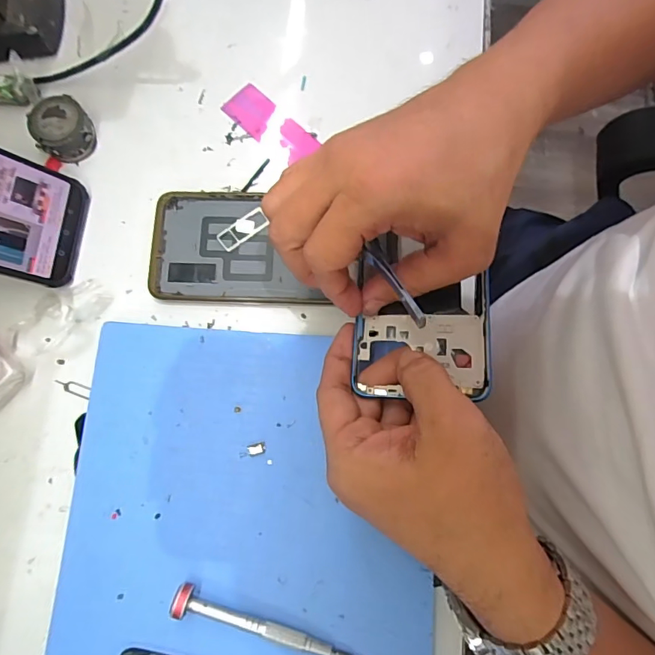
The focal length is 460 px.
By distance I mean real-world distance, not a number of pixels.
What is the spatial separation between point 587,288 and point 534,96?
122 millimetres

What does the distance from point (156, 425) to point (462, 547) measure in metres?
0.194

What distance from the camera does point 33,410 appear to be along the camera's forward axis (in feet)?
0.998

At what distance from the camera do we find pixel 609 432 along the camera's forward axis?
0.826 ft

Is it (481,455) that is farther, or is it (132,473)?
(132,473)

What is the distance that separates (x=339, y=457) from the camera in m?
0.221

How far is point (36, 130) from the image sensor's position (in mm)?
323

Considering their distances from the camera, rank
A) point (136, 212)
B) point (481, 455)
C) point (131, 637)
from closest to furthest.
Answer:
point (481, 455)
point (131, 637)
point (136, 212)

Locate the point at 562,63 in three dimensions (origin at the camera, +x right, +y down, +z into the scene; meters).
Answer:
(0.118, -0.132, 0.232)

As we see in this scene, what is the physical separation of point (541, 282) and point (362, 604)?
255mm

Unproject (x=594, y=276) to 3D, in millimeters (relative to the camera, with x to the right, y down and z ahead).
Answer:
(164, -32, 286)

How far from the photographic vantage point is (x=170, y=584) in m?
0.274

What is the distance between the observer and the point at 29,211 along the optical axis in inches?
11.95

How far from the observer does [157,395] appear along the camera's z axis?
0.979 ft

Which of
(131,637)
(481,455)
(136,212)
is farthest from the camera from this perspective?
(136,212)

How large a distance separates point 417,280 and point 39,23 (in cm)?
35.3

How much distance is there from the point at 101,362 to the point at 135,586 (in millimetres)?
139

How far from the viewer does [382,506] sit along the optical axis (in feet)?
0.688

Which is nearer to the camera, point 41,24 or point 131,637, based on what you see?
point 131,637

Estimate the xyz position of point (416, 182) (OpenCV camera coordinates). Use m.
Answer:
(0.040, -0.064, 0.206)

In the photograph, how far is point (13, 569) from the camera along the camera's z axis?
0.285 m

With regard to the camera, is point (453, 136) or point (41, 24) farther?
point (41, 24)

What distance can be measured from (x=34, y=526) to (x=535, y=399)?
32.6 centimetres
